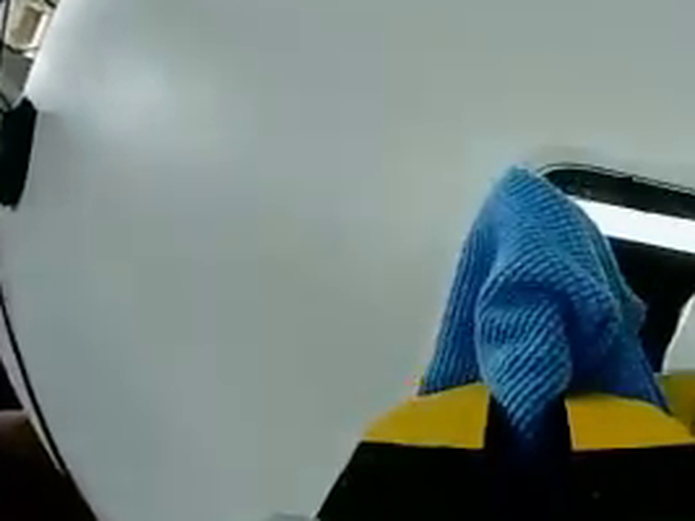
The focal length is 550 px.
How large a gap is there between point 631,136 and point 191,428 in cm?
20.5

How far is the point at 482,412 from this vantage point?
9.4 cm

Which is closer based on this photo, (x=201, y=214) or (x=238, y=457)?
(x=238, y=457)

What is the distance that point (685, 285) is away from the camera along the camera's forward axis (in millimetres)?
112

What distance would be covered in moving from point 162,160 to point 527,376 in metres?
0.226

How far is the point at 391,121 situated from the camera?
179 millimetres

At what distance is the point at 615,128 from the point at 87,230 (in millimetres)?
303

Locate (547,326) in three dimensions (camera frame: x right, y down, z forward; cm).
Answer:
(3.7, 1.4, 9.9)

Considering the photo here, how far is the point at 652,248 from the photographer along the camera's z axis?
11.8 cm

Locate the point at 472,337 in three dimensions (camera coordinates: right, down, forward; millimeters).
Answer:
(26, 17, 116)

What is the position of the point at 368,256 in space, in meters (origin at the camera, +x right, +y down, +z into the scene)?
(0.007, -0.001, 0.177)

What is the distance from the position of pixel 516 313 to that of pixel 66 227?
1.093ft

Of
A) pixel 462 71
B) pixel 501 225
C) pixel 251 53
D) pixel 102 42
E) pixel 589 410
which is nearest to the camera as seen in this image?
pixel 589 410

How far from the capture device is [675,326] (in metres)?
0.112

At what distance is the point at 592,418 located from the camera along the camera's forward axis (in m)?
0.087

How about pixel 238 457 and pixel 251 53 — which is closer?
pixel 238 457

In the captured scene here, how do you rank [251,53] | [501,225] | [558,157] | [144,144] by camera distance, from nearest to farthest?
1. [501,225]
2. [558,157]
3. [251,53]
4. [144,144]

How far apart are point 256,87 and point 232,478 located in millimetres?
162

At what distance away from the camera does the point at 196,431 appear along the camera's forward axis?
0.225m

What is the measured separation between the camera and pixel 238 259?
21.8 centimetres

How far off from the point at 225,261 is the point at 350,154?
0.239 feet

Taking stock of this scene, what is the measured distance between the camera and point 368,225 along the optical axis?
17.9 cm
